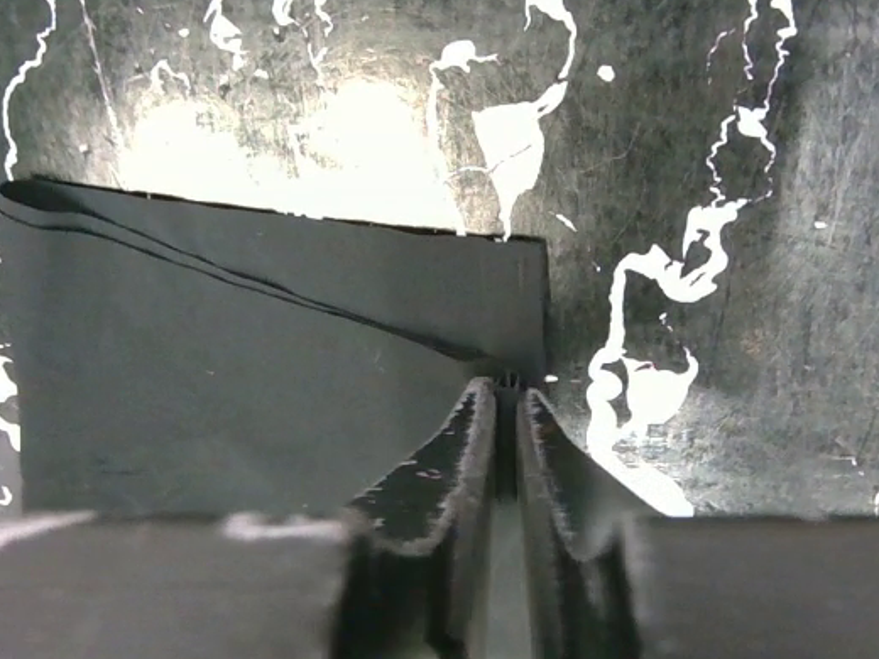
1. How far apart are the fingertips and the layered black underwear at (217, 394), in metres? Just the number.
0.075
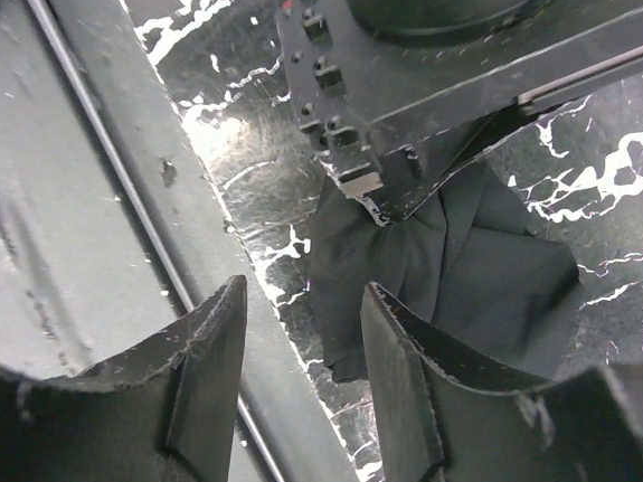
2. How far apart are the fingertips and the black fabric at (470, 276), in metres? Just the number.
0.095
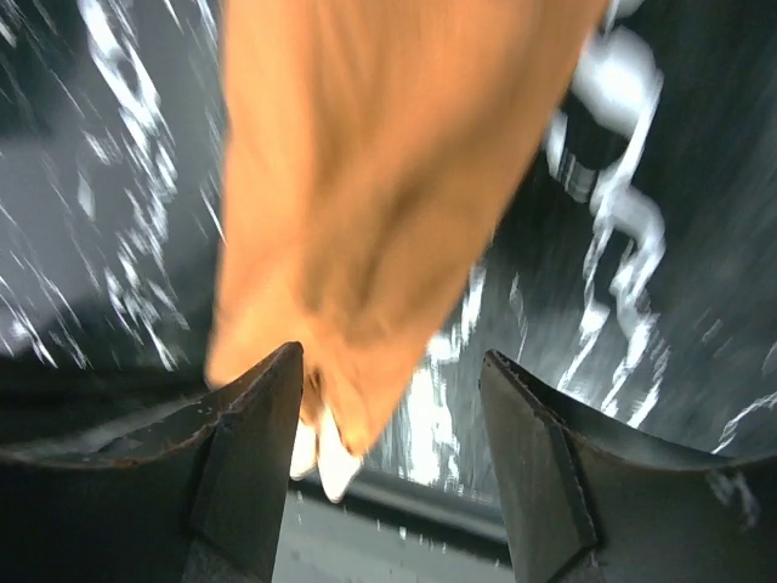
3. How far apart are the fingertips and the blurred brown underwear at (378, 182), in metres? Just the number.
0.055
